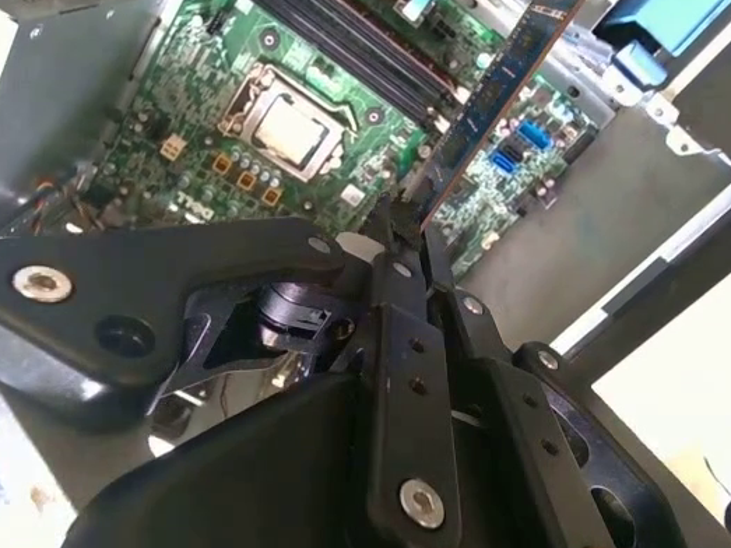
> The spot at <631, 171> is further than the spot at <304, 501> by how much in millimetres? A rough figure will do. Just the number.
230
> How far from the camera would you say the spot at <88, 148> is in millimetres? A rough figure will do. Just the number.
355
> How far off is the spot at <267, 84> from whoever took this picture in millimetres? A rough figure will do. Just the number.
330
